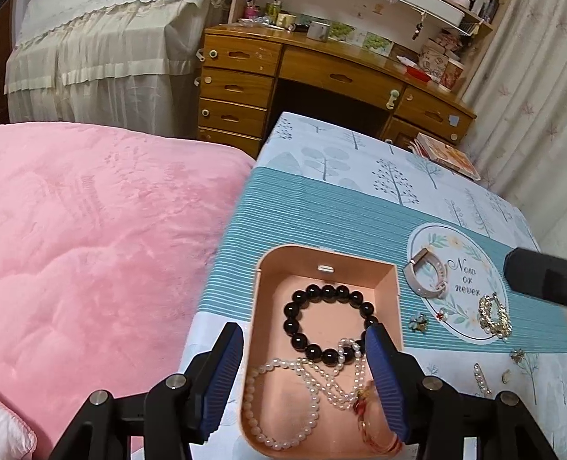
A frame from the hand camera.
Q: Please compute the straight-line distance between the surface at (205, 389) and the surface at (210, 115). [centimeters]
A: 130.0 cm.
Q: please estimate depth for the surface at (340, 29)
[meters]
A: 1.203 m.
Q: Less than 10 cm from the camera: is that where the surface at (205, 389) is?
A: Yep.
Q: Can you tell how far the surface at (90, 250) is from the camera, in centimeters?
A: 39.1 cm.
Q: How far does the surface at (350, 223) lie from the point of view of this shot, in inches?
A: 13.8 in.
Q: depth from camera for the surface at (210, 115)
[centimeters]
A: 118.4 cm.
